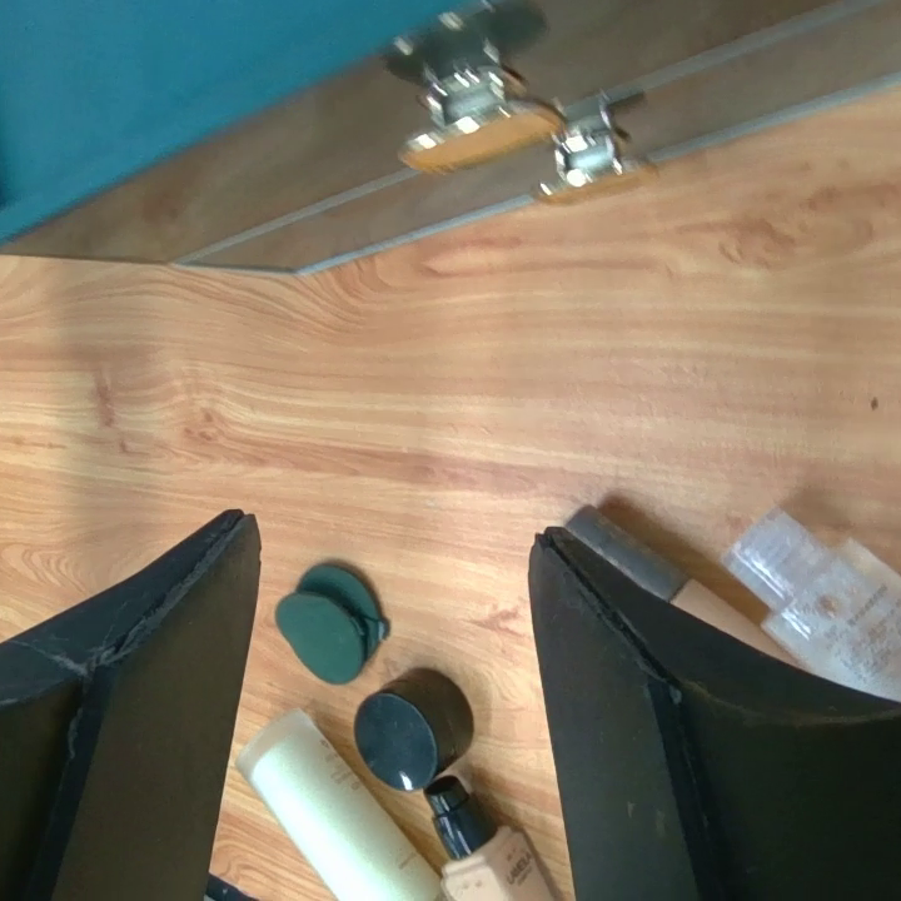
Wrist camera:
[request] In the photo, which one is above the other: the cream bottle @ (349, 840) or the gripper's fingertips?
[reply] The gripper's fingertips
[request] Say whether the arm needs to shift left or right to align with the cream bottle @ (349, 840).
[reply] Left
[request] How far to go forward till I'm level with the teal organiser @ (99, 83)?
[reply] ~13.9 cm
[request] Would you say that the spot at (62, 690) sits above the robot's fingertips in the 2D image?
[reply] No
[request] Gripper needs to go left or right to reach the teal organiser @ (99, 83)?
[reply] Left
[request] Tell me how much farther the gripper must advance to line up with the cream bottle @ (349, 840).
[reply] ~1.5 cm
